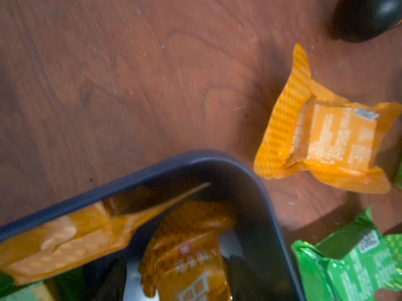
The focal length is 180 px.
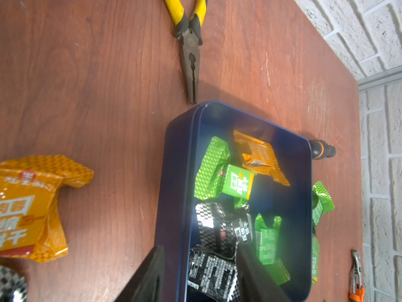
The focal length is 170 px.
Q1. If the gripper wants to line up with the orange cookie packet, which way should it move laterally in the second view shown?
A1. left

